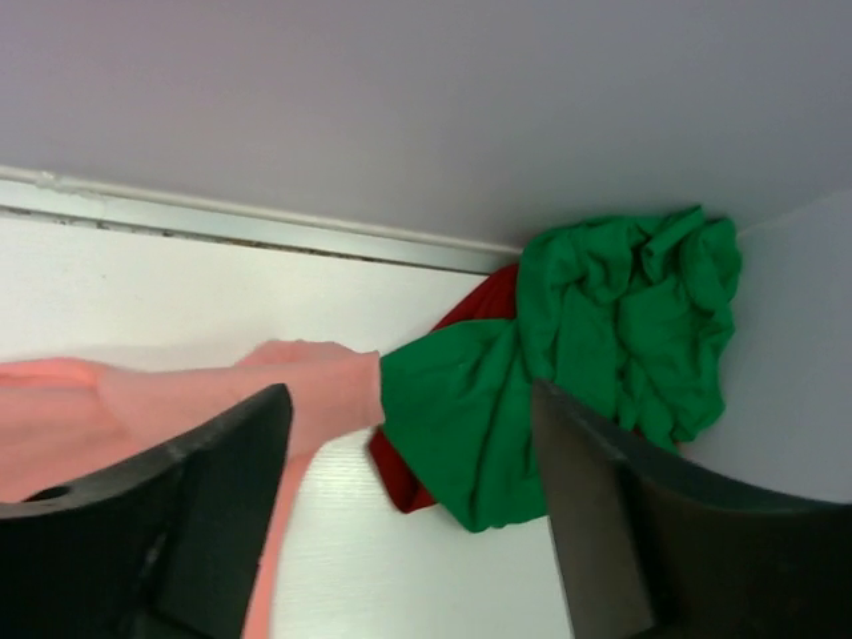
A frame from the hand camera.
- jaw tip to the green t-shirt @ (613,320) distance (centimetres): 36.1
